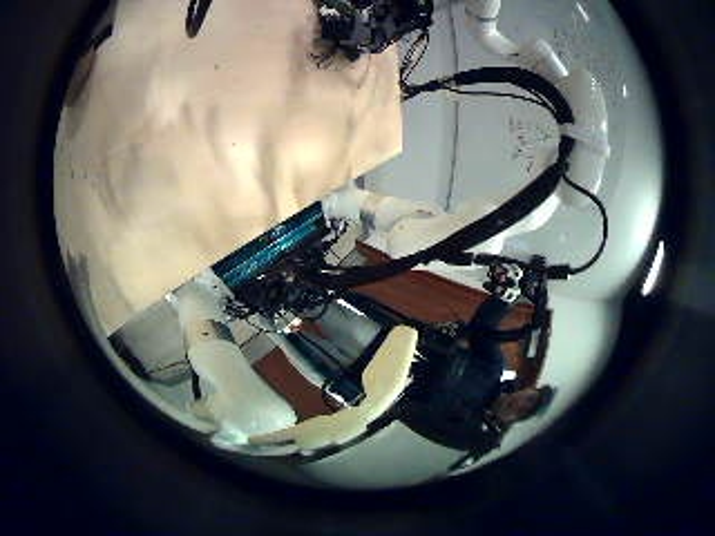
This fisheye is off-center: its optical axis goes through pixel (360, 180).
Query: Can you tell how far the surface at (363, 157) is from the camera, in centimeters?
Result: 51.5
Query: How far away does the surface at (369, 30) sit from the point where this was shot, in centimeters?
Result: 25.8
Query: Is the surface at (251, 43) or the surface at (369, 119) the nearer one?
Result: surface at (251, 43)
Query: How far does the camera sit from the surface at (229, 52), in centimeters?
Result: 18.0
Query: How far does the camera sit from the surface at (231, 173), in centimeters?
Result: 23.7
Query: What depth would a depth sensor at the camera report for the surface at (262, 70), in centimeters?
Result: 23.5
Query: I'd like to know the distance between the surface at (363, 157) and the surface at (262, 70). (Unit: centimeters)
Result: 35.4
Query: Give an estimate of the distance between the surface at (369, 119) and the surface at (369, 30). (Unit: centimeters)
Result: 26.6
